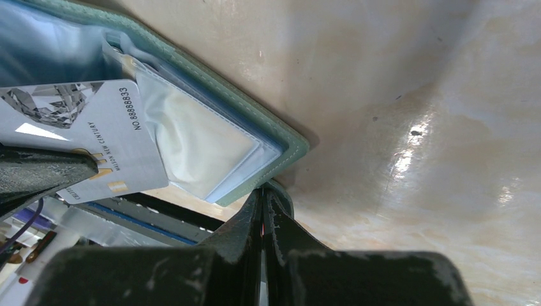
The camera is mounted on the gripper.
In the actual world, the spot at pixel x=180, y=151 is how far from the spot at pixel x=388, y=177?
8.9 centimeters
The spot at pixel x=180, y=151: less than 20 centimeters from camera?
Yes
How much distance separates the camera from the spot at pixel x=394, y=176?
10.3 centimeters
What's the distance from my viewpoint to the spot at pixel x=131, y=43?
9.0 centimeters
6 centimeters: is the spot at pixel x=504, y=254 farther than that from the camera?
Yes
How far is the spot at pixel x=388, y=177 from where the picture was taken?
10.5 centimeters
